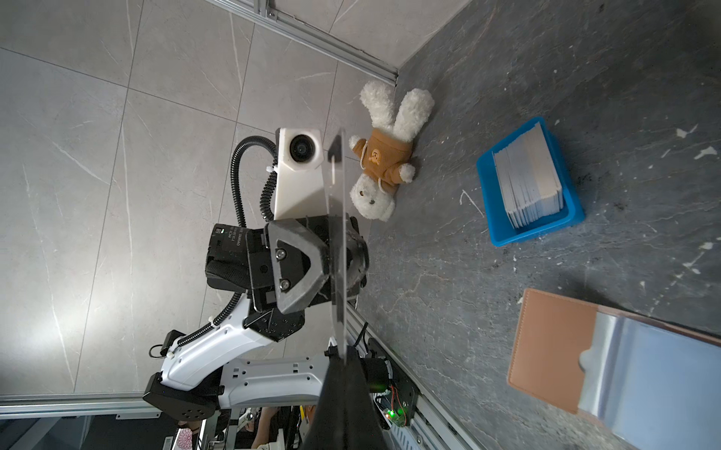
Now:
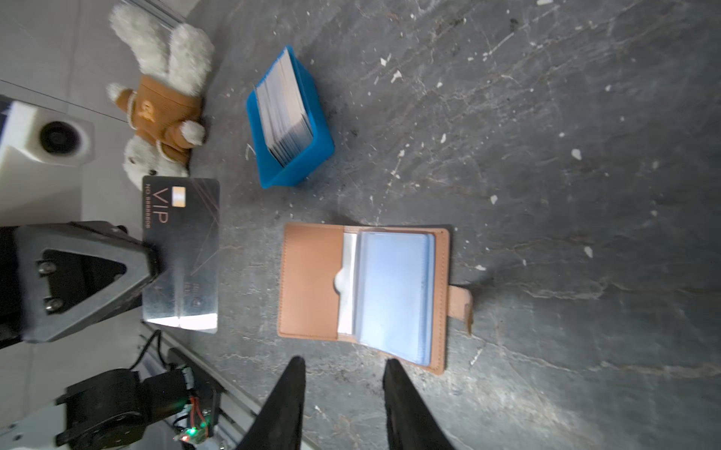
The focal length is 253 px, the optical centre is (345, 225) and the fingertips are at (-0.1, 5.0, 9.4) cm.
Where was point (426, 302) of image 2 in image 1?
out of view
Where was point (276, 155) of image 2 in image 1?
[513, 219]
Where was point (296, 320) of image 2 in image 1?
[527, 377]
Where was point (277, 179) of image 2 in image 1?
[511, 240]
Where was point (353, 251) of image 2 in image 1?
[608, 334]
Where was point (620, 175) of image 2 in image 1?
out of view
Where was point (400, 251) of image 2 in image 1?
[685, 356]
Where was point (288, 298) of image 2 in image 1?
[521, 355]
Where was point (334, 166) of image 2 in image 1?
[582, 235]
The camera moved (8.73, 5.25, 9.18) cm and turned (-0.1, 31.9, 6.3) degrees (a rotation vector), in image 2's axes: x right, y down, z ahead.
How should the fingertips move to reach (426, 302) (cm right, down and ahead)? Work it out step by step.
In image 1: out of view, so can't triangulate
Depth ≈ 19.9 cm
Right of the camera ≈ 6.4 cm
Down from the camera ≈ 5.7 cm
Offset = (right, down, depth) - fingertips = (6.4, 5.7, 19.9) - (-0.1, 5.0, 9.4) = (6.5, 0.7, 10.5) cm
Between the fingers? no
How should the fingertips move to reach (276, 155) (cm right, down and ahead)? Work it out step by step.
In image 1: (513, 219)
Lens distortion: small
Without the rotation = (513, 219) rotated by (0.1, -31.9, -6.3) degrees = (351, 211)
Parallax in x = 351 - 276 = 75 px
Pixels from centre = 351 - 345 = 6 px
Depth = (focal length · move right - pixels from centre · move ahead) / parallax = (253 · 8.73 - 6 · 9.18) / 75 = (2208.69 - 55.08) / 75 = 2153.61 / 75 = 28.7 cm
Right of the camera ≈ -7.8 cm
Down from the camera ≈ -7.5 cm
Offset = (right, down, depth) - fingertips = (-7.8, -7.5, 28.7) - (-0.1, 5.0, 9.4) = (-7.7, -12.5, 19.3) cm
Between the fingers? no
